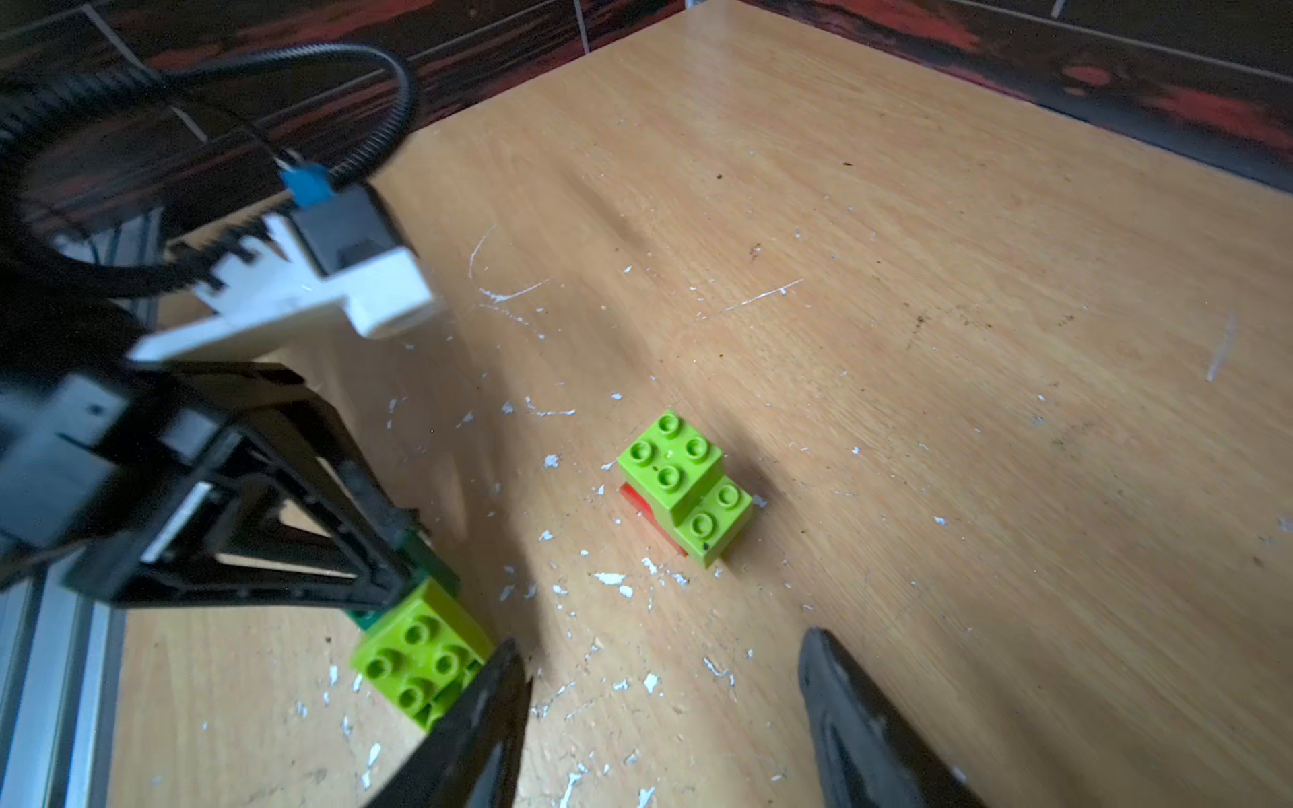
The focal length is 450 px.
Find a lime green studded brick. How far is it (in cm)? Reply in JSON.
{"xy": [671, 464], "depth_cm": 18.2}
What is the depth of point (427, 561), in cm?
18.5
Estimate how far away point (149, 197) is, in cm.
51.8
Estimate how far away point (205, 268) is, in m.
0.16
